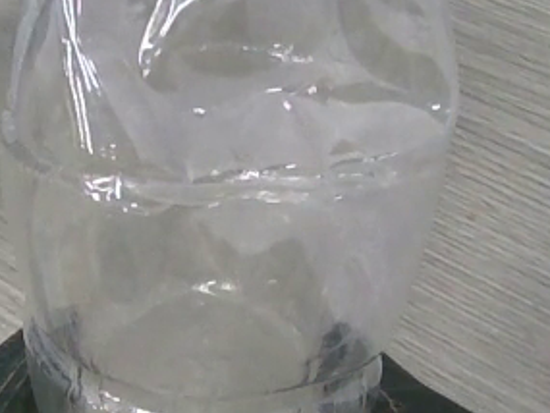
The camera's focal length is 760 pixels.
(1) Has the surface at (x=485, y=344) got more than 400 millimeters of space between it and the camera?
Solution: No
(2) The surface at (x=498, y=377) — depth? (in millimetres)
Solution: 254 millimeters
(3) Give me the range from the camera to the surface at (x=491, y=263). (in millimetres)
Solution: 267 millimeters
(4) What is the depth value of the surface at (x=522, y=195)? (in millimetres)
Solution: 274 millimeters
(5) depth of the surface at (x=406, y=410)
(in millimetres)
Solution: 98 millimeters
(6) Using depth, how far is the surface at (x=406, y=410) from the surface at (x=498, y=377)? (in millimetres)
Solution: 169 millimeters
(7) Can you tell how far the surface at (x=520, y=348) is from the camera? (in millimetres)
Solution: 256 millimeters
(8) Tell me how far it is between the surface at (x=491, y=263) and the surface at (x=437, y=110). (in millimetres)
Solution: 59 millimeters
